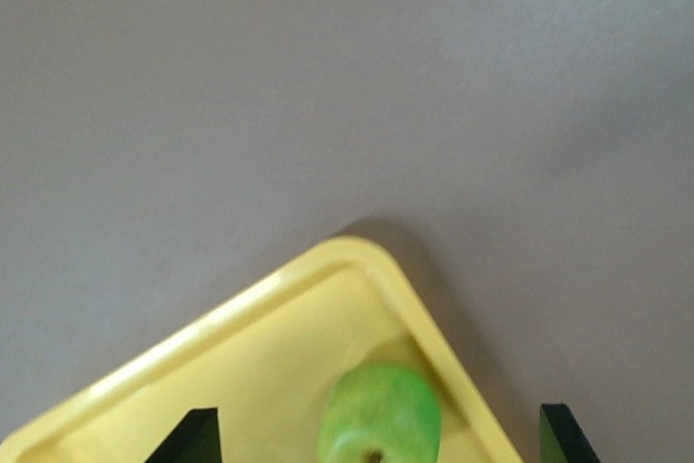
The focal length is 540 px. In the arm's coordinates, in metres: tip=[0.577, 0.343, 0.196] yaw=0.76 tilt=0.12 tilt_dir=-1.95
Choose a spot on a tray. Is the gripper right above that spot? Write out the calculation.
Tray: at (232, 400)
Going straight down, the gripper lands at: (429, 258)
Error right in the image: about -0.140 m
Error up in the image: about -0.100 m
Image right, in the arm's axes = (cos(yaw), sin(yaw)) = (cos(0.76), sin(0.76)) = (0.725, 0.689)
Image up, in the arm's axes = (-sin(yaw), cos(yaw)) = (-0.689, 0.725)
Move = error right * image right + error up * image up = -0.140 * (0.725, 0.689) + (-0.100) * (-0.689, 0.725) = (-0.033, -0.169) m
New position = tip + move = (0.577, 0.343) + (-0.033, -0.169) = (0.544, 0.174) m
Distance to move = sqrt((-0.033)^2 + (-0.169)^2) = 0.172 m
Lined up (within 0.02 m)? 0.172 >= 0.02, so no
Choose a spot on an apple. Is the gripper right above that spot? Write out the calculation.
Apple: at (377, 432)
Going straight down, the gripper lands at: (429, 258)
Error right in the image: about -0.026 m
Error up in the image: about -0.087 m
Image right, in the arm's axes = (cos(yaw), sin(yaw)) = (cos(0.76), sin(0.76)) = (0.725, 0.689)
Image up, in the arm's axes = (-sin(yaw), cos(yaw)) = (-0.689, 0.725)
Move = error right * image right + error up * image up = -0.026 * (0.725, 0.689) + (-0.087) * (-0.689, 0.725) = (0.041, -0.081) m
New position = tip + move = (0.577, 0.343) + (0.041, -0.081) = (0.618, 0.262) m
Distance to move = sqrt(0.041^2 + (-0.081)^2) = 0.091 m
Lined up (within 0.02 m)? 0.091 >= 0.02, so no
